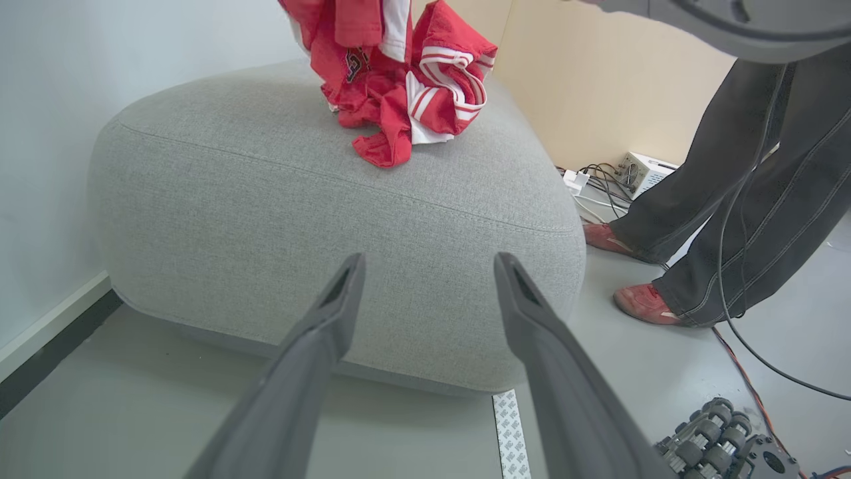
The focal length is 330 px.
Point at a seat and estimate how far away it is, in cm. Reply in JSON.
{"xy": [300, 186], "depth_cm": 30.4}
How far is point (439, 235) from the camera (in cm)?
31.2
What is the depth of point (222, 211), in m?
0.304
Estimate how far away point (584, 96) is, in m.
1.456
